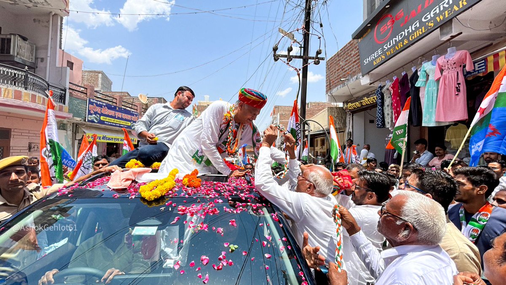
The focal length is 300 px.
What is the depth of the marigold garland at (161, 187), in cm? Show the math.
Edges: (139, 193), (178, 173)
Real size ≈ 31.2 cm
Size in the image = √((178 − 139)² + (193 − 173)²) = 44 px
Distance from the camera = focal length × real size ÷ size in the image = 300 × 31.2 ÷ 44 = 212.7 cm
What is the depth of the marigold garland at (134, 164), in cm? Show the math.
Edges: (125, 167), (144, 165)
Real size ≈ 19.7 cm
Size in the image = √((144 − 125)² + (167 − 165)²) = 19 px
Distance from the camera = focal length × real size ÷ size in the image = 300 × 19.7 ÷ 19 = 311.1 cm
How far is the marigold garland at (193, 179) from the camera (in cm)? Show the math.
Edges: (182, 180), (201, 180)
Real size ≈ 15.1 cm
Size in the image = 201 − 182 = 19 px
Distance from the camera = focal length × real size ÷ size in the image = 300 × 15.1 ÷ 19 = 238.4 cm
